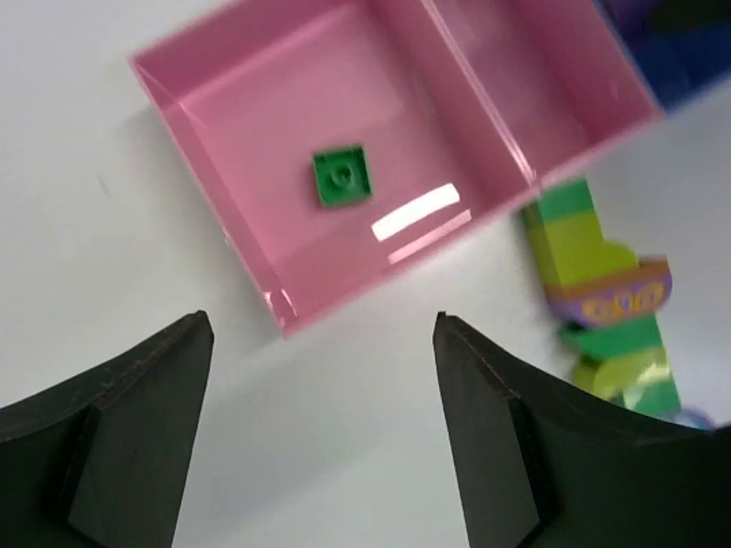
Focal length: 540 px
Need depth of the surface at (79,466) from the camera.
Around 7.6 centimetres.
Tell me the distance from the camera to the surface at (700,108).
It's roughly 34.3 centimetres from the lens.
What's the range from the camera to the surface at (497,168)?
29.8 centimetres or so.
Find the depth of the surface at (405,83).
Somewhere near 33.6 centimetres.
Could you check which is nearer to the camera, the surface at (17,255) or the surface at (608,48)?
The surface at (608,48), I think.
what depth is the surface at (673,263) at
Around 34.3 centimetres.
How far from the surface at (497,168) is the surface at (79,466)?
Roughly 26.5 centimetres in a straight line.
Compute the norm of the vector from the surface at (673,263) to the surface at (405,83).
My estimate is 20.4 centimetres.
